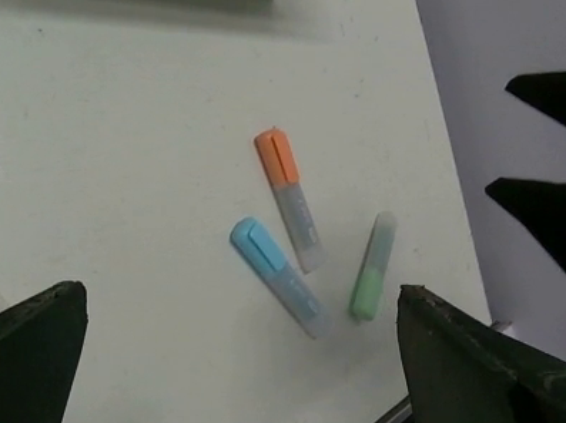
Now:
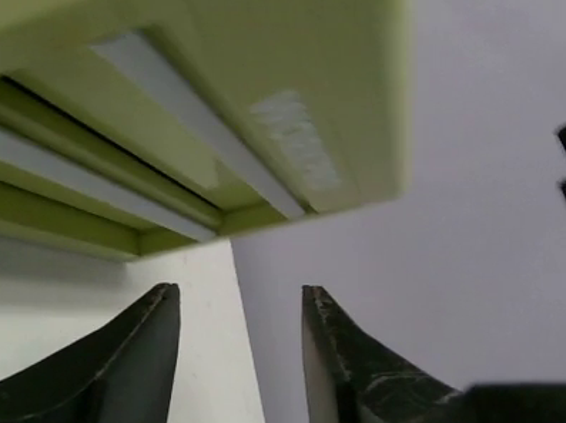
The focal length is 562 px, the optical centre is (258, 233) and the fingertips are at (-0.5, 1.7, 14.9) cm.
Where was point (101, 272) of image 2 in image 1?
[250, 3]
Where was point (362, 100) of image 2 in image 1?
out of view
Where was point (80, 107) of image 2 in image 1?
out of view
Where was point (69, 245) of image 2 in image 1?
out of view
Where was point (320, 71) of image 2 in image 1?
out of view
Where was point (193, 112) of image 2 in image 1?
out of view
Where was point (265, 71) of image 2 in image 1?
out of view
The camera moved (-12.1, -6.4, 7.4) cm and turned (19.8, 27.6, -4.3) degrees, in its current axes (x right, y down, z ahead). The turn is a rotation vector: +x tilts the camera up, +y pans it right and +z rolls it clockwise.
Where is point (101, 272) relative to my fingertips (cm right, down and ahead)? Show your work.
In image 1: (250, 3)
Lens distortion: small
With the camera's turn undone = (250, 3) rotated by (-19.8, -27.6, 4.3) degrees = (-24, 187)
Disparity in x = -24 − 101 = -125 px
Pixels from centre = -24 − 258 = -282 px
Depth = (focal length × move right − pixels from centre × move ahead) / disparity = (562 × (-12.1) − (-282) × 7.4) / (-125) = (-6800.2 − (-2086.8)) / (-125) = -4713.4 / (-125) = 37.7 cm
Right of the camera = (x − centre x) × depth / focal length = (101 − 258) × 37.7 / 562 = -10.5 cm
Down from the camera = (y − centre y) × depth / focal length = (272 − 233) × 37.7 / 562 = 2.6 cm
From the fingertips = (right, down, depth) − fingertips = (-10.5, 2.6, 37.7) − (-0.5, 1.7, 14.9) = (-10.0, 0.9, 22.8) cm
Between the fingers? no
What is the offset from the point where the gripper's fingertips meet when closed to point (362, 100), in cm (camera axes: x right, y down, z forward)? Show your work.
In image 1: out of view, so can't triangulate
Depth ≈ 20.2 cm
Right of the camera = (x − centre x) × depth / focal length = (362 − 258) × 20.2 / 562 = 3.7 cm
Down from the camera = (y − centre y) × depth / focal length = (100 − 233) × 20.2 / 562 = -4.8 cm
From the fingertips = (right, down, depth) − fingertips = (3.7, -4.8, 20.2) − (-0.5, 1.7, 14.9) = (4.2, -6.5, 5.3) cm
Between the fingers? no
